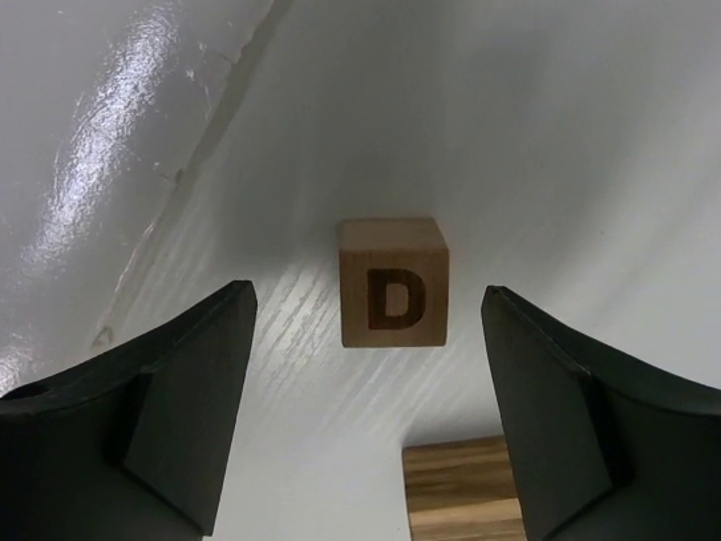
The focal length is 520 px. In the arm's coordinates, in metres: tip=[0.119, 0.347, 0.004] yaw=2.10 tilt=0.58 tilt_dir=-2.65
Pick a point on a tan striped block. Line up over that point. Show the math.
Tan striped block: pixel (458, 491)
Where the gripper would land: (363, 304)
Error right in the picture ≈ 0.030 m
Error up in the picture ≈ -0.069 m
Picture right, in the arm's axes = (cos(yaw), sin(yaw)) = (cos(2.10), sin(2.10)) = (-0.505, 0.863)
Picture up, in the arm's axes = (-sin(yaw), cos(yaw)) = (-0.863, -0.505)
Move = error right × picture right + error up × picture up = 0.030 × (-0.505, 0.863) + (-0.069) × (-0.863, -0.505) = (0.044, 0.061) m
Target = tip + move = (0.119, 0.347) + (0.044, 0.061) = (0.163, 0.408) m
Distance to move = √(0.044² + 0.061²) = 0.075 m
Lined up to begin with (within 0.02 m)? 0.075 ≥ 0.02, so no
